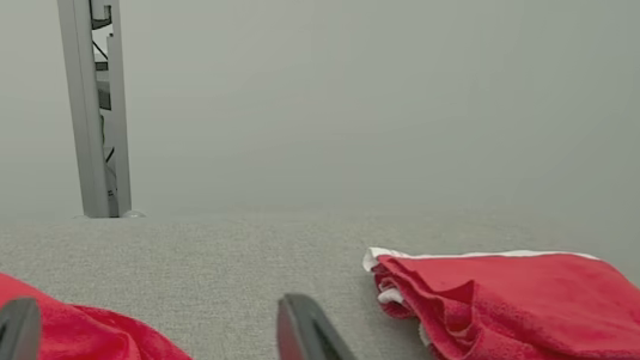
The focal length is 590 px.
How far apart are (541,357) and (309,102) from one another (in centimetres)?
52.7

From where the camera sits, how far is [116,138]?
71.5 centimetres

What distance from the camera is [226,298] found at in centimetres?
34.9

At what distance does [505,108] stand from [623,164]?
0.18 metres

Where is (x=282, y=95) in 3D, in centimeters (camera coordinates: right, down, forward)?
(-4.5, -10.3, 74.4)

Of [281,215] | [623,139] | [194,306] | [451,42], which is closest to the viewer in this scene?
[194,306]

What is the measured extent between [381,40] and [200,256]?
1.420ft

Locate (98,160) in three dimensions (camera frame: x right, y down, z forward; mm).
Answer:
(-274, -26, 716)

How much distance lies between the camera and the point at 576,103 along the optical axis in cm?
83.1

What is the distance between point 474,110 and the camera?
807mm

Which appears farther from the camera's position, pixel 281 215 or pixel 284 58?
pixel 284 58

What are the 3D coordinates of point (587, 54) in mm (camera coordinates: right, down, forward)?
(303, -145, 809)

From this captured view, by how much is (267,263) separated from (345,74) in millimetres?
403

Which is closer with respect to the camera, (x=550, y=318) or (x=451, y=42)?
(x=550, y=318)

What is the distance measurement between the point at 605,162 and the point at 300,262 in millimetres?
598

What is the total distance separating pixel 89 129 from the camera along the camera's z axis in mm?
697

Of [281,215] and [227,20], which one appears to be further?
[227,20]

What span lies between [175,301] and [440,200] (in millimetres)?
565

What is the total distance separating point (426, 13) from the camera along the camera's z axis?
74.5cm

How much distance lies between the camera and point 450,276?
1.058 ft

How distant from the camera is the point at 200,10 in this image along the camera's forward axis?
68.2 centimetres

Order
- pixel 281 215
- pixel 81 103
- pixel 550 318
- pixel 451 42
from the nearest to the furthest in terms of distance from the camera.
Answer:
pixel 550 318 < pixel 281 215 < pixel 81 103 < pixel 451 42

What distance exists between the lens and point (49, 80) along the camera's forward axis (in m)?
0.66
